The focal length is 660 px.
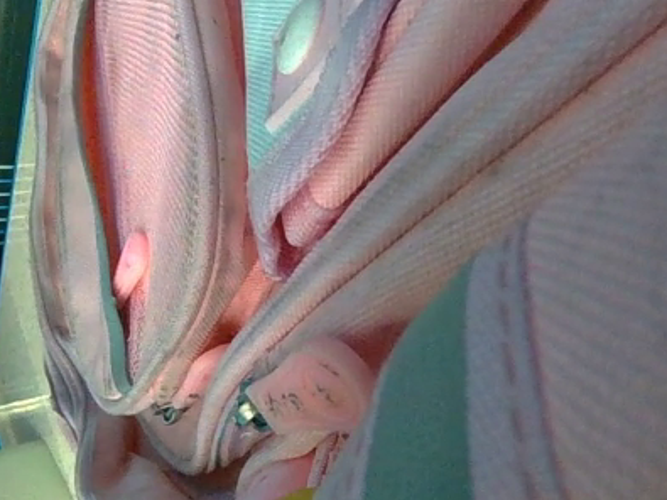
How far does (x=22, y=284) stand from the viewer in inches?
25.24

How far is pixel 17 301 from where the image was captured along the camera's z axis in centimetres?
66.6

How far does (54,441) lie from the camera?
639 mm

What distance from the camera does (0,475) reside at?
2.035ft

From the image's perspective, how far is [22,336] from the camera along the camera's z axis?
2.187 ft

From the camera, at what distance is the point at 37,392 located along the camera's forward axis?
66.2 cm
